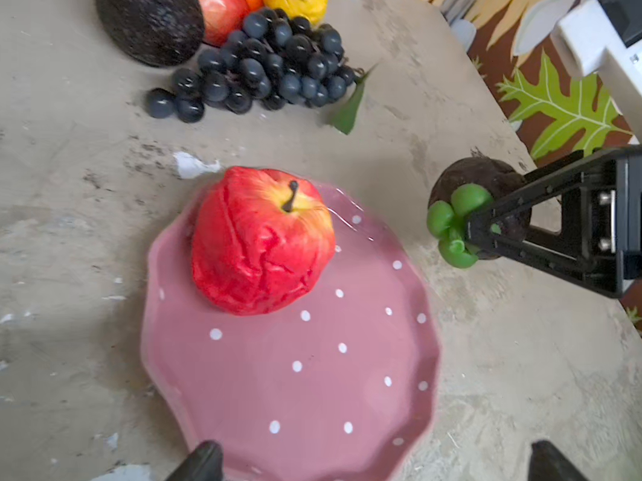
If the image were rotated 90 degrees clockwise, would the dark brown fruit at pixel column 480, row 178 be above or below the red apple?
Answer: Below
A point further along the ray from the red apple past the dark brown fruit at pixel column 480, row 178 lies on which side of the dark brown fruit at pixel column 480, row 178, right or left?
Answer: Right
